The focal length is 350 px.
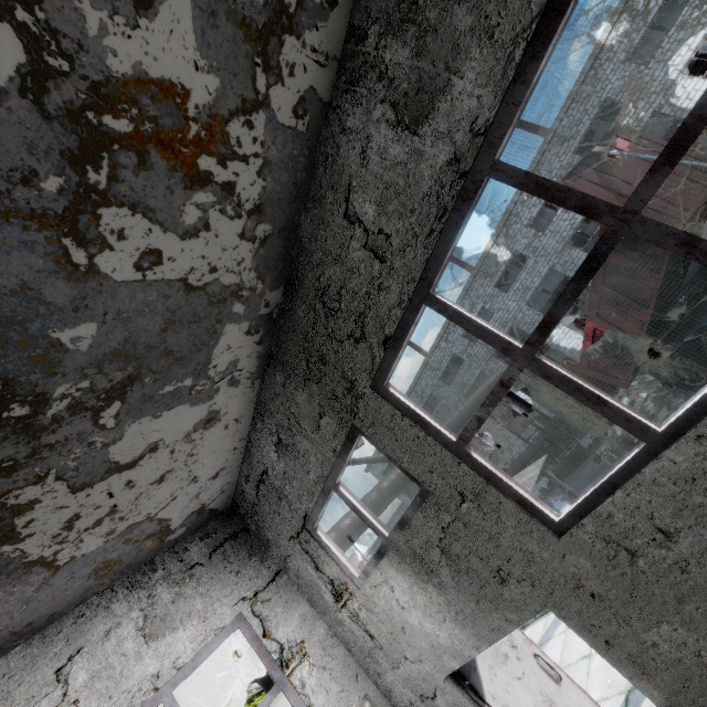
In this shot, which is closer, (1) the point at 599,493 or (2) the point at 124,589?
(1) the point at 599,493

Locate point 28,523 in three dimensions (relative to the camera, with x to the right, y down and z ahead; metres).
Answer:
(-3.70, 1.93, 4.02)

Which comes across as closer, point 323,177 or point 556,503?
point 323,177

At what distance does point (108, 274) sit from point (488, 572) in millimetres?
5008

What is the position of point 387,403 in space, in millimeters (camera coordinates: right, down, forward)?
(414, 618, 4348)

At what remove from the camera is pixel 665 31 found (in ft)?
87.8

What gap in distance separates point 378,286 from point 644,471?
2.92 metres

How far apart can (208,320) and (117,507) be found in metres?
3.12

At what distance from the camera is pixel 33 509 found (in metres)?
3.97

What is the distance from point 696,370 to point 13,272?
45.1 feet

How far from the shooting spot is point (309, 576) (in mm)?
6508

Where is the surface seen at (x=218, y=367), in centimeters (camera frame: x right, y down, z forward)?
(-188, 19, 490)

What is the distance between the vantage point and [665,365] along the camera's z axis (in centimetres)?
995

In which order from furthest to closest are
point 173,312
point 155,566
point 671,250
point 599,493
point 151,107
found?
point 155,566, point 173,312, point 599,493, point 151,107, point 671,250

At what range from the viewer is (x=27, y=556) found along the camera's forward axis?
429 cm

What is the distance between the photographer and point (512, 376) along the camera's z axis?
3.38 metres

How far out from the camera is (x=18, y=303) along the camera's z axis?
2752 mm

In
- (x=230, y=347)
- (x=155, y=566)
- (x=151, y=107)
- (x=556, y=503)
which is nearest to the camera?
(x=151, y=107)

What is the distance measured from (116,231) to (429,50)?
3097 millimetres

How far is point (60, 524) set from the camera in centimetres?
439

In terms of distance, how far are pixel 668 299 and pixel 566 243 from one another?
547 inches

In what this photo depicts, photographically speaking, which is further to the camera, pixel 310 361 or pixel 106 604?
pixel 106 604

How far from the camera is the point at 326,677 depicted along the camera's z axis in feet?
19.6
